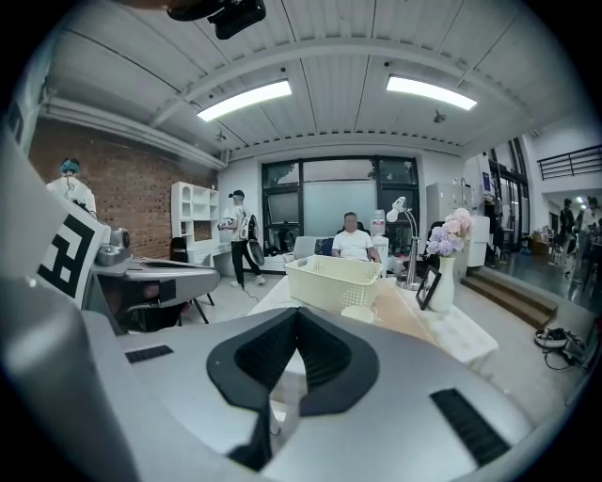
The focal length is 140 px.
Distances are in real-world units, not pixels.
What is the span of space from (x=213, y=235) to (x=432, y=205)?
4548 mm

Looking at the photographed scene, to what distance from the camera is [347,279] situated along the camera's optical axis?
25.98 inches

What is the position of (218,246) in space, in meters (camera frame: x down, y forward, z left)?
(0.131, 2.511, 1.592)

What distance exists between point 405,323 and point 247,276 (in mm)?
3039

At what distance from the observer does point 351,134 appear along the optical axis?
2323mm

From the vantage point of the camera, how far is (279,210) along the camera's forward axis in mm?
3262

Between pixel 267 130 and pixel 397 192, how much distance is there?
2927mm

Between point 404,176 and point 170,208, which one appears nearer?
point 170,208

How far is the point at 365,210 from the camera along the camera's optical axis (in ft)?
9.283

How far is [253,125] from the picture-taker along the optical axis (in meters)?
2.085

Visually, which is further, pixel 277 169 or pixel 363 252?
pixel 277 169

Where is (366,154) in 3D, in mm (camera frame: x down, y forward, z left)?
(-1805, 2625, -1385)

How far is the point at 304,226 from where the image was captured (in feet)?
10.344

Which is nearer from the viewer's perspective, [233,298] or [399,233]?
[233,298]

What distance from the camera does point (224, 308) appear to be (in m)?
1.722

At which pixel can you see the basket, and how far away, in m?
(333, 281), 0.437 m

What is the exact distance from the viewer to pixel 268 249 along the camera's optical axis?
3287 mm

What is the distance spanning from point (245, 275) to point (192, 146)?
282.9 cm
